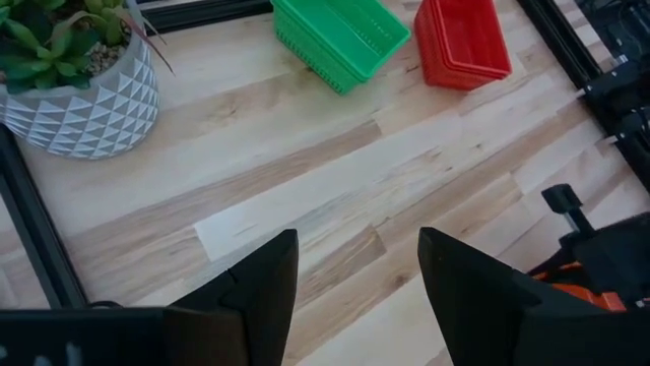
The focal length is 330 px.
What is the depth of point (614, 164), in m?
0.625
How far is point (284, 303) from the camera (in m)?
0.085
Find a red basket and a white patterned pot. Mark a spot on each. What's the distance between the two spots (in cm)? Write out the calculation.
Red basket: at (462, 40), depth ≈ 55.2 cm
White patterned pot: at (76, 92), depth ≈ 23.1 cm
Offset across the image ≈ 44.5 cm
Depth offset = 55.2 - 23.1 = 32.1 cm
Distance = √(offset across the image² + depth offset²) = √(44.5² + 32.1²) = 54.9 cm
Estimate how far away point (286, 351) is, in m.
0.336
